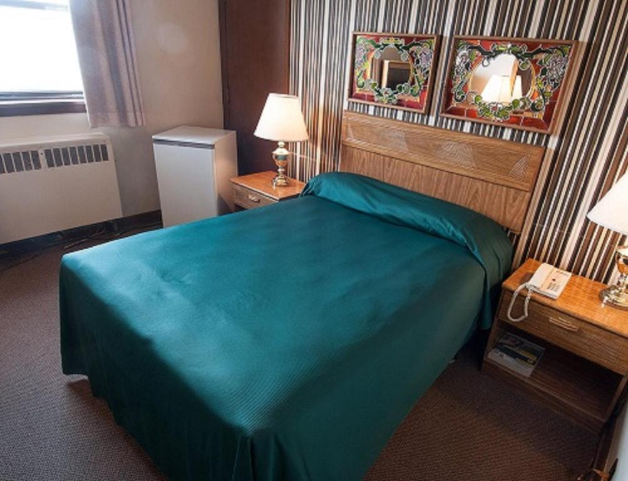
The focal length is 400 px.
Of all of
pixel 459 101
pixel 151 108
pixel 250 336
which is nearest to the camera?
pixel 250 336

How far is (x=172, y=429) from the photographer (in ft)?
4.00

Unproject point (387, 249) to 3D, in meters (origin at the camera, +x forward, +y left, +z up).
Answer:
(1.90, -0.35, -0.04)

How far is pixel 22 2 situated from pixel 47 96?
0.58m

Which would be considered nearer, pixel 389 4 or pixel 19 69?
pixel 389 4

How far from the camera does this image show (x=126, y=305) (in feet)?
4.57

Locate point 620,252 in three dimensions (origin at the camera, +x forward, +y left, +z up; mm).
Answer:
(1667, -1281, -48)

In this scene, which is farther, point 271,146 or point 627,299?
point 271,146

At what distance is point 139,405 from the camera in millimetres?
1364

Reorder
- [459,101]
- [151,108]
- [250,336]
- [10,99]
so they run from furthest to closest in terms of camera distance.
[151,108]
[10,99]
[459,101]
[250,336]

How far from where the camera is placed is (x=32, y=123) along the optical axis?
9.00 feet

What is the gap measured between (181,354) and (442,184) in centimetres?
170

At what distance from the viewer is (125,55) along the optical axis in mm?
2861

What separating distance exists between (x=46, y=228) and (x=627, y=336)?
11.3 feet

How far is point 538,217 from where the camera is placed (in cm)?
202

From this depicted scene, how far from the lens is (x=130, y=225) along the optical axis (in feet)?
11.2

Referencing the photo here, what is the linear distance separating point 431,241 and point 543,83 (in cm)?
88

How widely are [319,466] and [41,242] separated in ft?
9.56

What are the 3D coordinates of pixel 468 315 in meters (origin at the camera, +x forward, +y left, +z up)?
(1.78, -0.69, -0.33)

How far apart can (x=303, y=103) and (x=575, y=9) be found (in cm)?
171

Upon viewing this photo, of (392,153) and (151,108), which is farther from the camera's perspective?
(151,108)

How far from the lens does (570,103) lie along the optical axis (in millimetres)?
1802

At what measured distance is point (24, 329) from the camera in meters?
2.19
